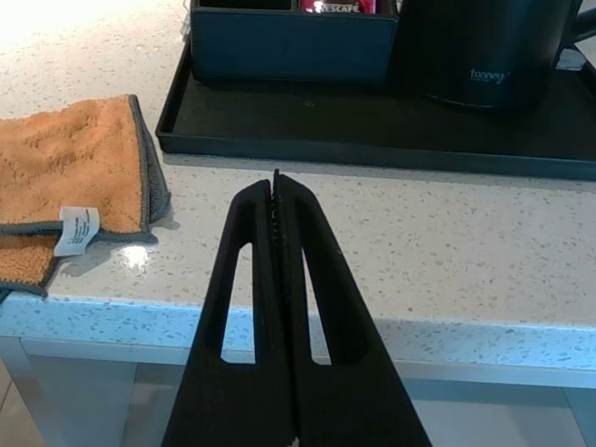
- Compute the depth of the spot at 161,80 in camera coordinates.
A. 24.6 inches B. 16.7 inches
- B
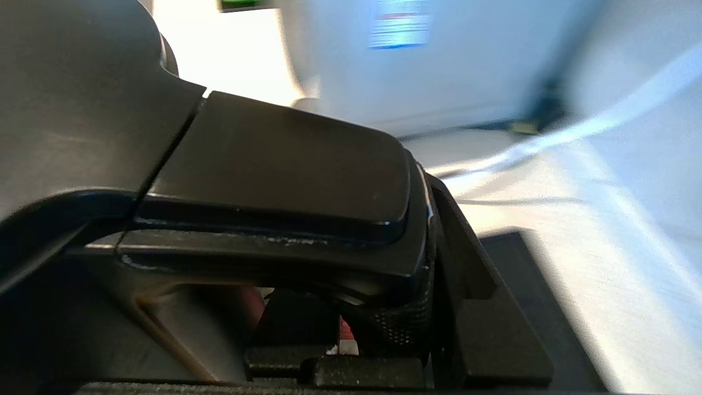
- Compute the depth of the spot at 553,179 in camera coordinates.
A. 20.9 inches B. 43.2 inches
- A
